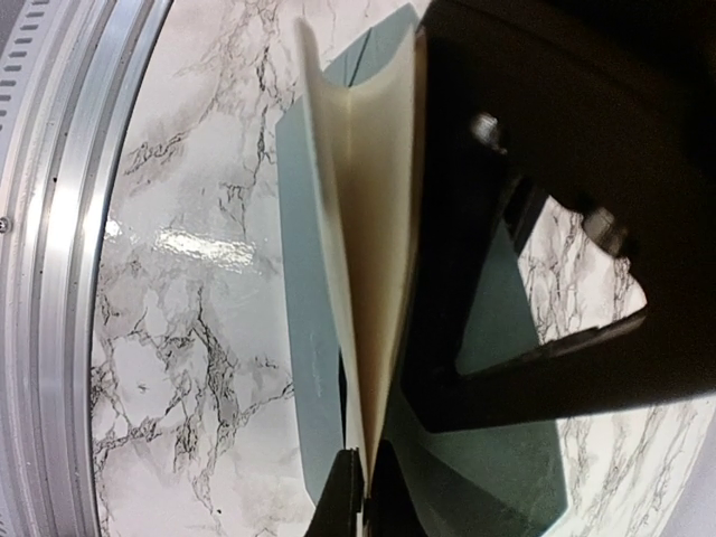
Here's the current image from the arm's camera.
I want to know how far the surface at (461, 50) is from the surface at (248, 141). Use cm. 18.4 cm
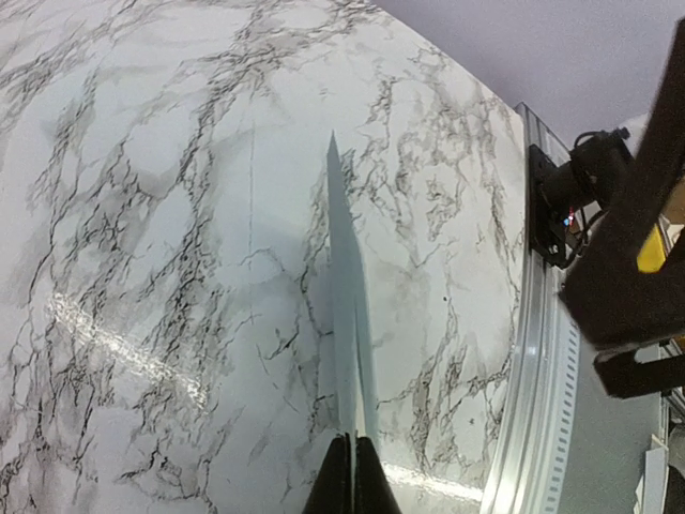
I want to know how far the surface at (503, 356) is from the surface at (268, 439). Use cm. 21.5 cm
